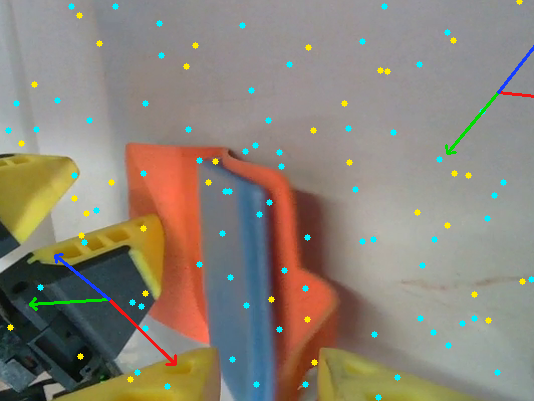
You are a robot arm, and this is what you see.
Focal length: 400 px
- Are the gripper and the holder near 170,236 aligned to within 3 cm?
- no
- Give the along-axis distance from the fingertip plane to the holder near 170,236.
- Looks like 11.1 cm.
